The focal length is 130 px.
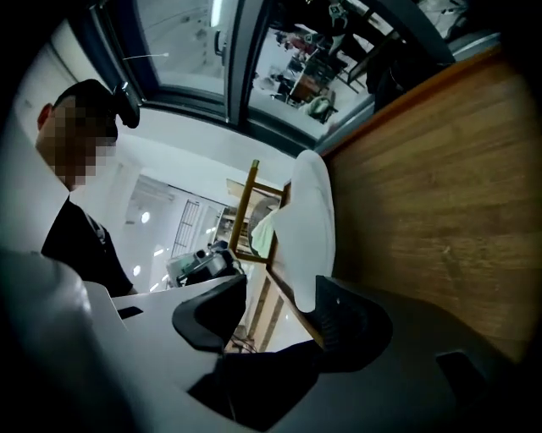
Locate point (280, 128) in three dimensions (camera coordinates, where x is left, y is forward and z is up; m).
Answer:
(-0.035, 0.841, 0.641)

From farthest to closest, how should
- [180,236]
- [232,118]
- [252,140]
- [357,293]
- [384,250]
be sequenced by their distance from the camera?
[180,236] > [252,140] > [232,118] > [384,250] > [357,293]

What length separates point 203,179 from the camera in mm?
1269

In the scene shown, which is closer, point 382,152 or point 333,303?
point 333,303

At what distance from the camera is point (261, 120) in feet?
2.614

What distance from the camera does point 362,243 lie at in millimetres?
128

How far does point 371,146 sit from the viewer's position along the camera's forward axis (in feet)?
0.453

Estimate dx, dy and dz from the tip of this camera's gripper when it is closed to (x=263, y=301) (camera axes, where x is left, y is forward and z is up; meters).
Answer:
(0.143, 1.294, -1.015)

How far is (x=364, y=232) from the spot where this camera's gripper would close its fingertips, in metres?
0.116

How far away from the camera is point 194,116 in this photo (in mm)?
657

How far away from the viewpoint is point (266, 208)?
112.9 cm

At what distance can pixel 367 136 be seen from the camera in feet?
0.478

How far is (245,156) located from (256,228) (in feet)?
2.035

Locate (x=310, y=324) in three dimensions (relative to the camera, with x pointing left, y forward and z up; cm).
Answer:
(-4.9, 14.7, -15.7)

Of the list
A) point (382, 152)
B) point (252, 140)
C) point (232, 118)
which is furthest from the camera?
point (252, 140)

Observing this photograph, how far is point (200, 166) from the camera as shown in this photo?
2.893 ft

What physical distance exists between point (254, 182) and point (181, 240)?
7.309m

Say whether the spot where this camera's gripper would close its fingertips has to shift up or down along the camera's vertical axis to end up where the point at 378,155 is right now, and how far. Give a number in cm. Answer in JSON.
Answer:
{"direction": "up", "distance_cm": 12.8}

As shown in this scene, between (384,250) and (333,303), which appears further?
(384,250)

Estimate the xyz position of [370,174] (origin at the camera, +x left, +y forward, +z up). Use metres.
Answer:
(-0.118, 0.136, 0.051)

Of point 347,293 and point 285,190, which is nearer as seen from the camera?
point 347,293

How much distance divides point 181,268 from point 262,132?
90.8 cm

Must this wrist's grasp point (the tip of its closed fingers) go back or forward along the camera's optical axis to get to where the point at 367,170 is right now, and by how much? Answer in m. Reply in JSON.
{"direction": "forward", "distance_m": 0.035}

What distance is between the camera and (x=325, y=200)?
0.176 metres

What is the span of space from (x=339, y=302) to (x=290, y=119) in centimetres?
114.0

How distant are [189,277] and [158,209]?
725.8 centimetres

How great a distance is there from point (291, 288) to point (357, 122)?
30.98 inches
